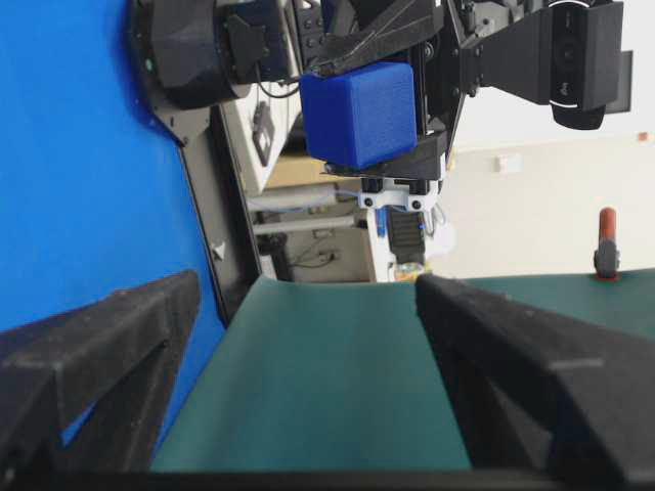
larger camera distance the spot at pixel (x=546, y=349) or the block at (x=358, y=114): block at (x=358, y=114)
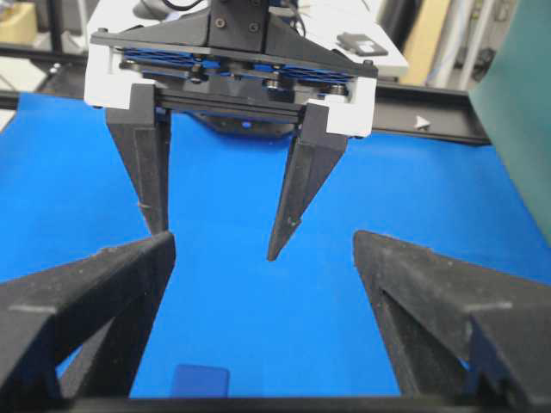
larger camera distance the spot at pixel (x=219, y=62) or the block at (x=201, y=379): block at (x=201, y=379)
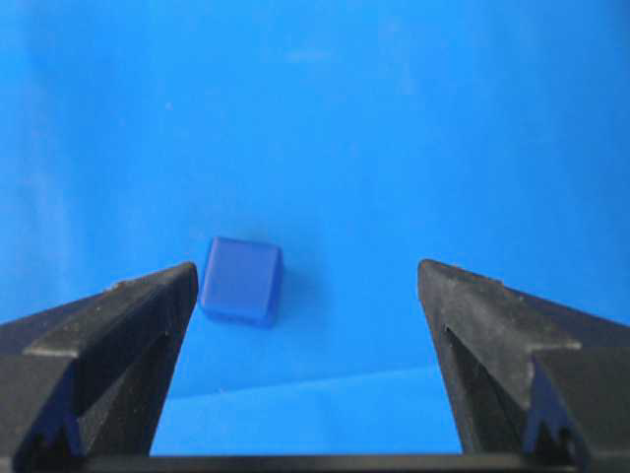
larger camera distance the spot at pixel (x=202, y=157) or the block at (x=242, y=280): spot at pixel (x=202, y=157)
